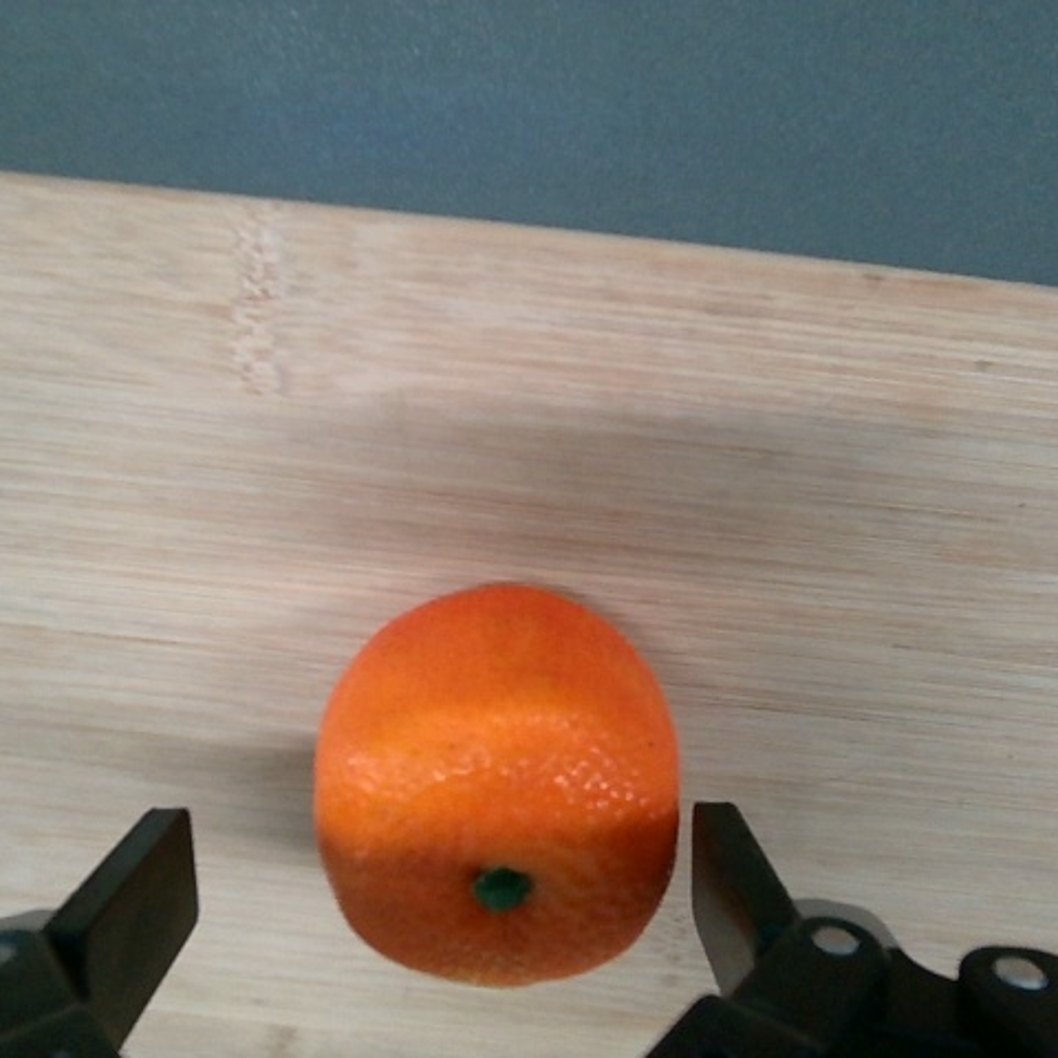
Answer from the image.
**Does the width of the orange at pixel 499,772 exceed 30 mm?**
Yes

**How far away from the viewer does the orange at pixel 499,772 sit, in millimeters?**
132 mm

